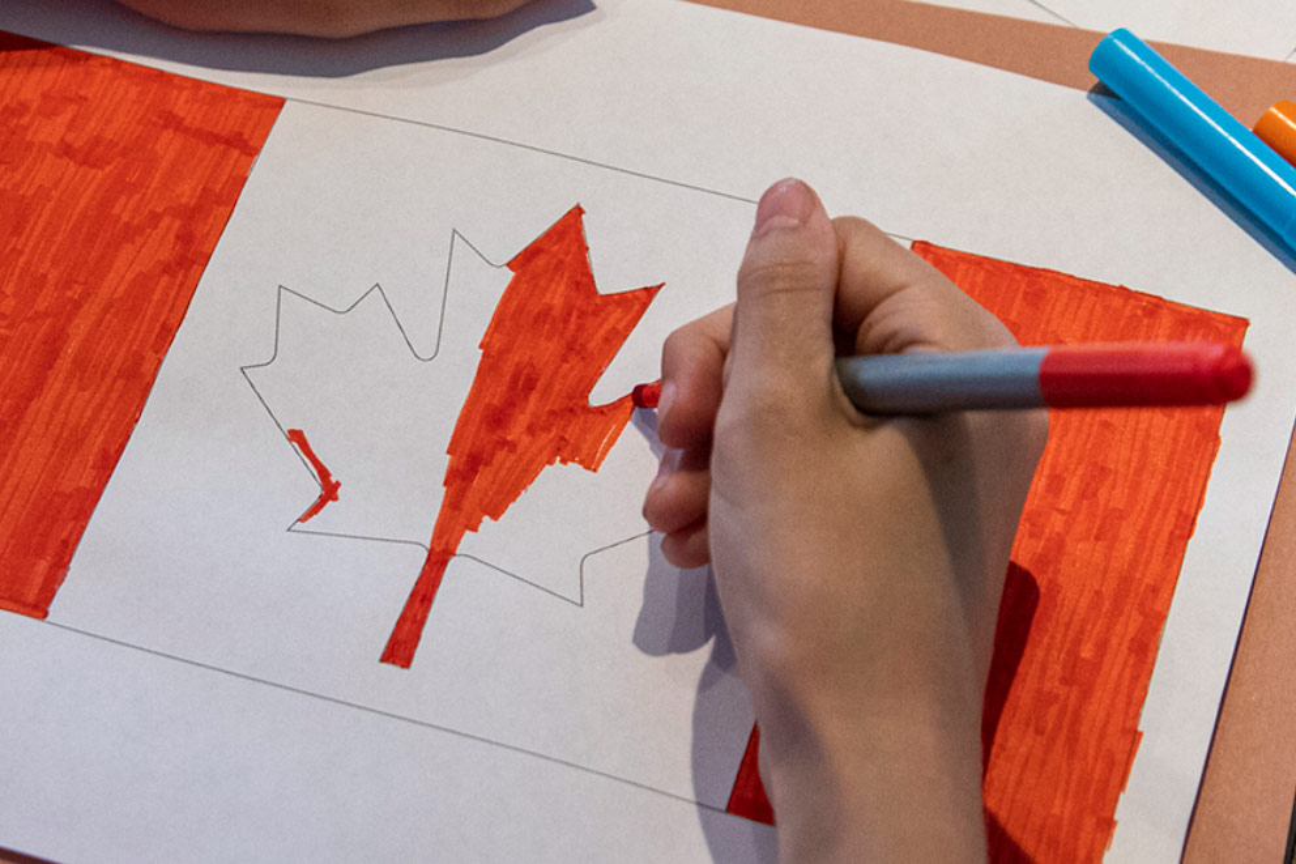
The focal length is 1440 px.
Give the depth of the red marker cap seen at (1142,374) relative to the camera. 257 millimetres.
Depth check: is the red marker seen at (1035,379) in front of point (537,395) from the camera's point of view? Yes.
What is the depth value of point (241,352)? 408 millimetres.
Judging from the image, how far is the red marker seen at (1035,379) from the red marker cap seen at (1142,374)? 23 millimetres.
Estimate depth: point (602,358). 406 millimetres.
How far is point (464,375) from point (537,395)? 21 millimetres.
